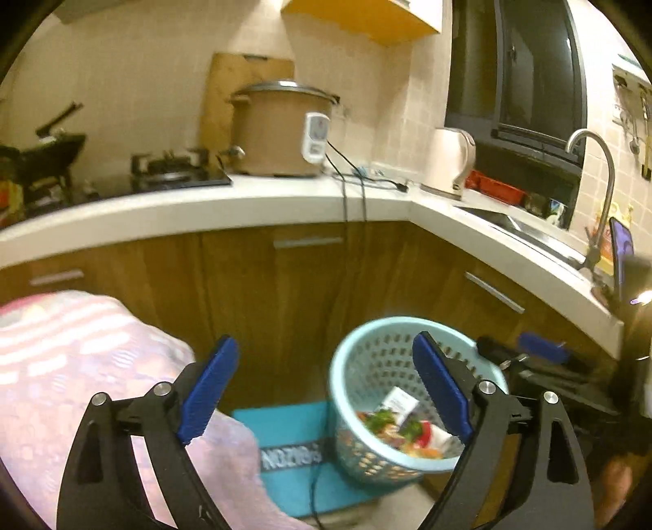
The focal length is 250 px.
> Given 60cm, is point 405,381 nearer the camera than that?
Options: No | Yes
Yes
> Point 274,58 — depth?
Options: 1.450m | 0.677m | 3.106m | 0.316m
0.677m
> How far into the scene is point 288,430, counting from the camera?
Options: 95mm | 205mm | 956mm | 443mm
443mm
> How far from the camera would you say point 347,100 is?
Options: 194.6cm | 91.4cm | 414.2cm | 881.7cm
91.4cm
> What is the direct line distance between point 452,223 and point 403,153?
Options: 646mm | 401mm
646mm
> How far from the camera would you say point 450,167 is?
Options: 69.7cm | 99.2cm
69.7cm
